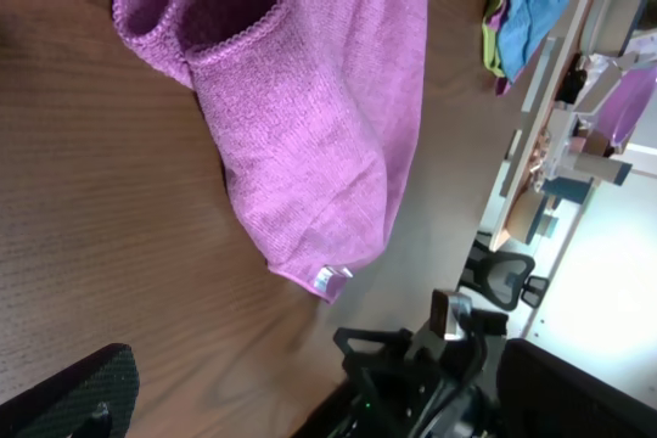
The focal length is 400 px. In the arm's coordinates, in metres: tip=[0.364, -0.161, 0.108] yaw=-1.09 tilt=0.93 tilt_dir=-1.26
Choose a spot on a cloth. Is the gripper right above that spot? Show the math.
Cloth: at (299, 68)
Going straight down, the gripper lands at: (67, 201)
Gap right in the image ≈ 0.087 m
Gap up in the image ≈ 0.041 m
Image right, in the arm's axes = (cos(yaw), sin(yaw)) = (cos(-1.09), sin(-1.09)) = (0.462, -0.887)
Image up, in the arm's axes = (-sin(yaw), cos(yaw)) = (0.887, 0.462)
Move = gap right × image right + gap up × image up = 0.087 × (0.462, -0.887) + 0.041 × (0.887, 0.462) = (0.077, -0.058) m
Goal = tip + move = (0.364, -0.161) + (0.077, -0.058) = (0.441, -0.219) m
Length of the move = √(0.077² + (-0.058)²) = 0.096 m
Lined up (within 0.02 m)? 0.096 ≥ 0.02, so no
